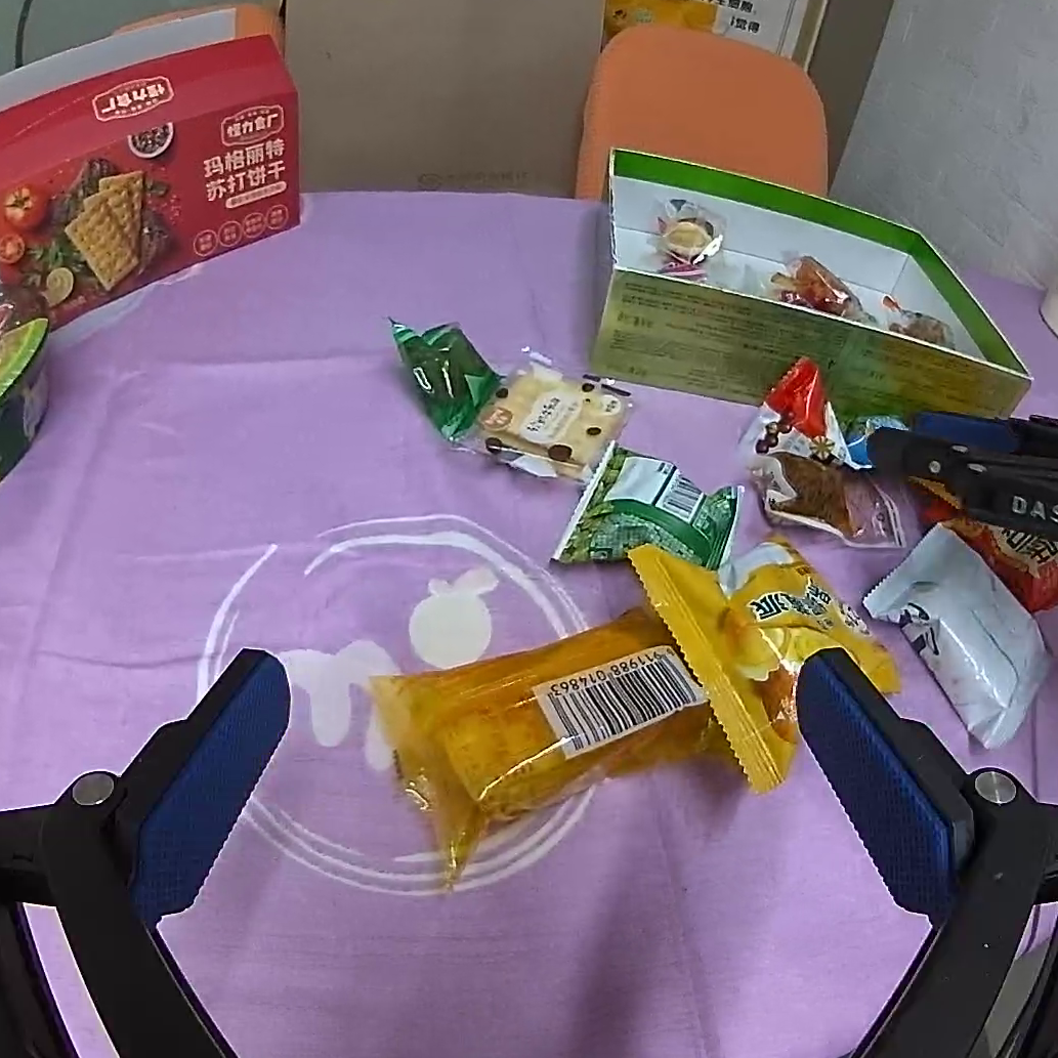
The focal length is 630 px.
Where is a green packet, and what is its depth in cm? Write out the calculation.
Position in the image: (639, 501)
Endpoints: (579, 501), (731, 549)
Size in pixels = √((731 - 579)² + (549 - 501)²) = 159 px
True size ≈ 6.6 cm
Distance = focal length × true size / size in pixels = 630 × 6.6 / 159 = 26.2 cm
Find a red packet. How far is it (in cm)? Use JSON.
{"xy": [116, 178], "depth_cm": 29.7}
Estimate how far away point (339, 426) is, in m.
0.29
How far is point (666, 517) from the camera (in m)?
0.24
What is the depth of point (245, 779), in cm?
8.7
